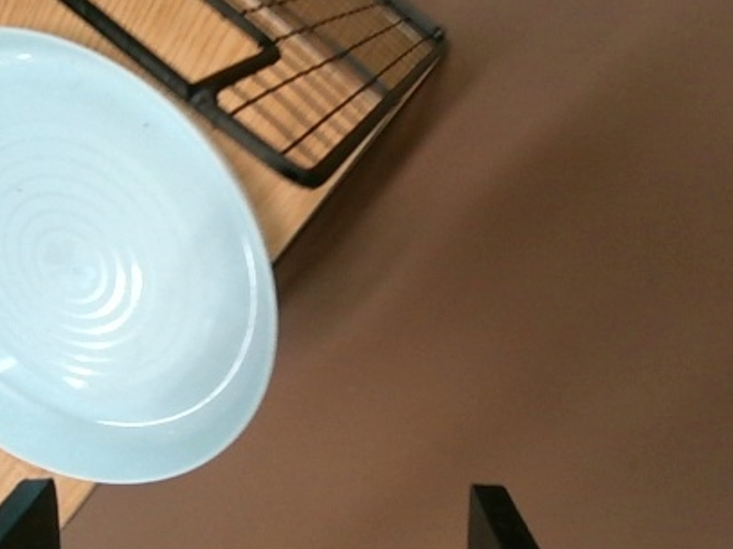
### How far does the plate at pixel (53, 243) sit to either side of the jaws in m? Digits only. Positive means left.
+0.083

### Tell me whether the plate at pixel (53, 243) is above or below the gripper axis in the wrist view, and how far. Use m. Digits only. Positive means up.
+0.050

### Along the gripper's pointing direction, how far is the fingertip plane from the plate at pixel (53, 243) in m? Digits only.
0.094

